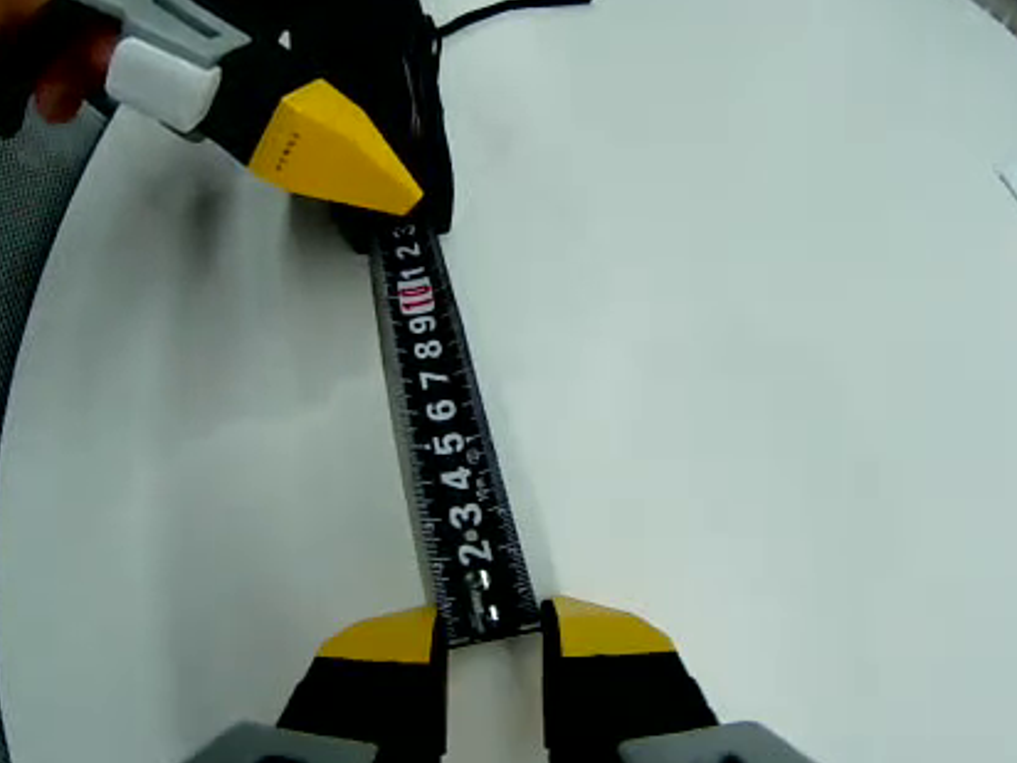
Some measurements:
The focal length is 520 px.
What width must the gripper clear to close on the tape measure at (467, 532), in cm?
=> 2.3
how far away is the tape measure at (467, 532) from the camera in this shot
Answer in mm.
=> 119
